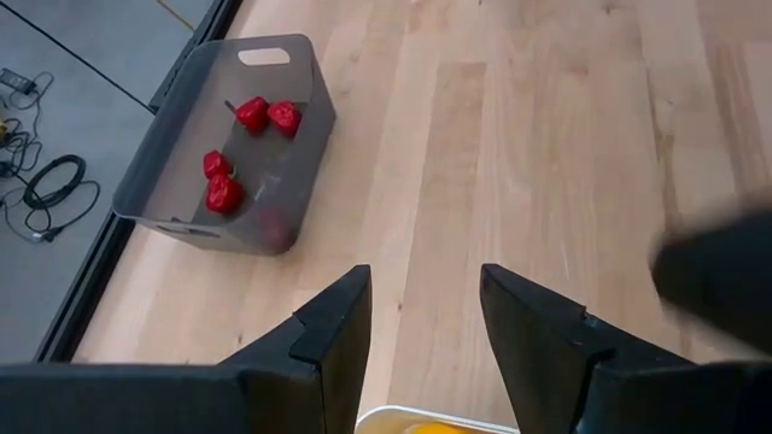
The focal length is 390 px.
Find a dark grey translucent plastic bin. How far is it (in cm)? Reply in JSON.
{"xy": [163, 181], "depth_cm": 35.7}
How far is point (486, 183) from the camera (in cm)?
33.2
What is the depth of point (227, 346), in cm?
32.4
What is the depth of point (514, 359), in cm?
8.2
